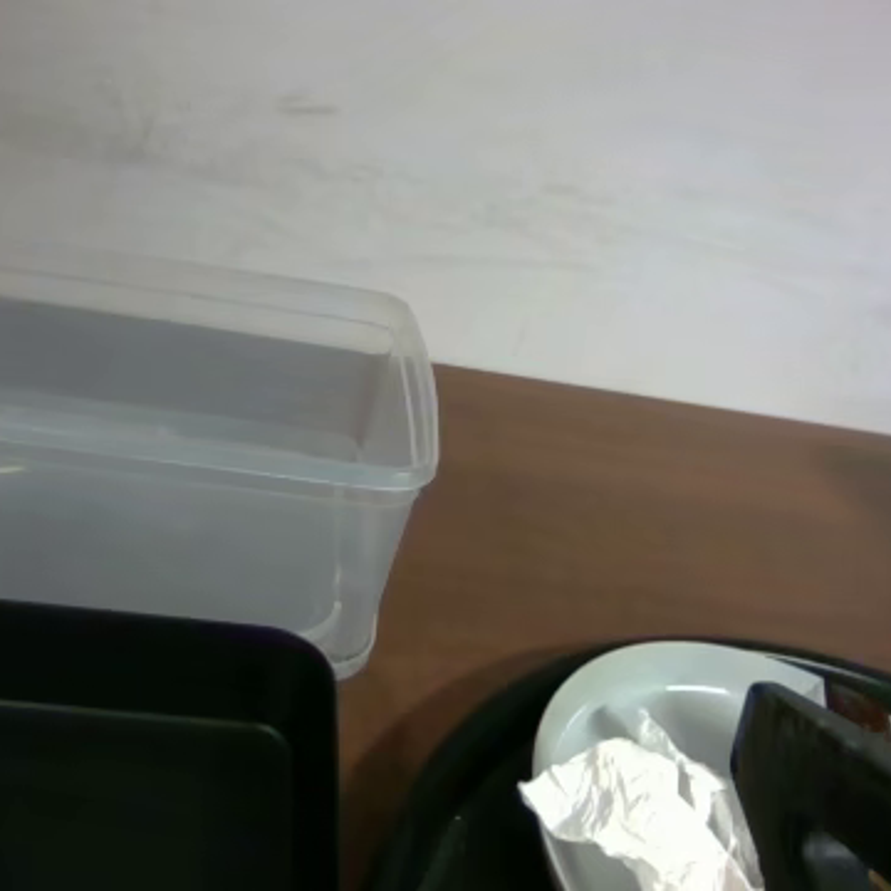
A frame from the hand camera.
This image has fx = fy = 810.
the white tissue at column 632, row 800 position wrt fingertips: Right: 104 mm, down: 173 mm, forward: 136 mm
